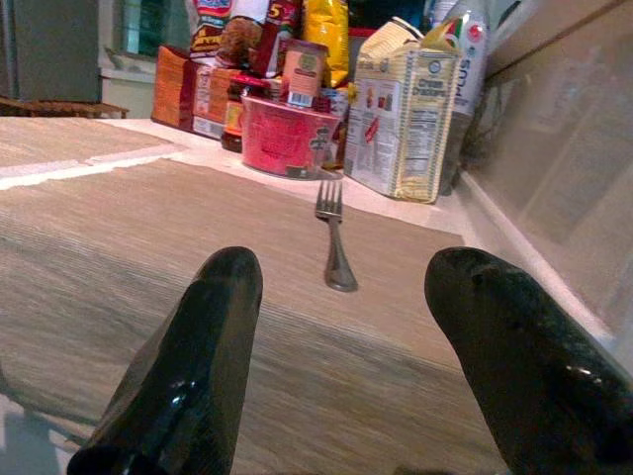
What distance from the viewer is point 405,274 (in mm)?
276

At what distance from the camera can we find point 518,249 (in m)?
0.296

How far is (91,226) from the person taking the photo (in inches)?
9.55

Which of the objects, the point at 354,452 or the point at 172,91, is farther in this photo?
the point at 172,91

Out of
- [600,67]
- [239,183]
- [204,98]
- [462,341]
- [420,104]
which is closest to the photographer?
[462,341]

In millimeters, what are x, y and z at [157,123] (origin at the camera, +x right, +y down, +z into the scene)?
(-279, -192, 697)

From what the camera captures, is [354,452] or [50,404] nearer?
[354,452]

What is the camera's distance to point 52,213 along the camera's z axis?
24.6 centimetres

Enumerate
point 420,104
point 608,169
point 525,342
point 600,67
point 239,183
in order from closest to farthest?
1. point 525,342
2. point 608,169
3. point 600,67
4. point 239,183
5. point 420,104

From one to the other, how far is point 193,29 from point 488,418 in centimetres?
71.1

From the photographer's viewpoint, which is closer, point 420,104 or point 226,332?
point 226,332

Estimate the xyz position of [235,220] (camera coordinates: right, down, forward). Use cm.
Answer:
(-6.2, -0.9, 30.9)

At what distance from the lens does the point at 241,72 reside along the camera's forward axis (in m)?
0.620

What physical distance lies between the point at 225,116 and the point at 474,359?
0.625 m

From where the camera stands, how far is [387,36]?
553mm

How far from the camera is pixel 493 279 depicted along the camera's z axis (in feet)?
0.252

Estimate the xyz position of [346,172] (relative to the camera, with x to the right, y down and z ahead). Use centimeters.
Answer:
(4.6, -9.1, 60.7)

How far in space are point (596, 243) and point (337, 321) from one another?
0.142 meters

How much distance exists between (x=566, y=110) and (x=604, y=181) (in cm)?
11.0

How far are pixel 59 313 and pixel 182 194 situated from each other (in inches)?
5.35

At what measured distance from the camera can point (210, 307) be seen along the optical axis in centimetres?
7.1

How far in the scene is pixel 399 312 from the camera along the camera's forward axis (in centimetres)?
22.3
